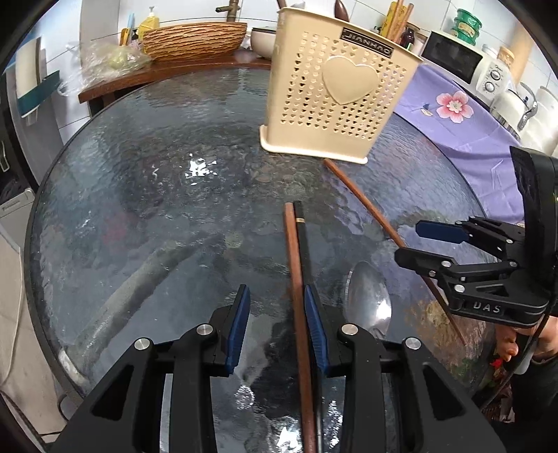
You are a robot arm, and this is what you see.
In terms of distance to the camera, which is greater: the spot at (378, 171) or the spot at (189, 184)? My answer is the spot at (378, 171).
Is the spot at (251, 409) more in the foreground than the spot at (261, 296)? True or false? True
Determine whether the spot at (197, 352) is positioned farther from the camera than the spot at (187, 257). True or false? False
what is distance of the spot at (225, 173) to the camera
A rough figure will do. Approximately 8 inches.
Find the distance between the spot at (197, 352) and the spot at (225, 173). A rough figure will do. Close to 6 inches.
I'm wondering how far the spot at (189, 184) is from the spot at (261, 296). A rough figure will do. Just about 5 inches.
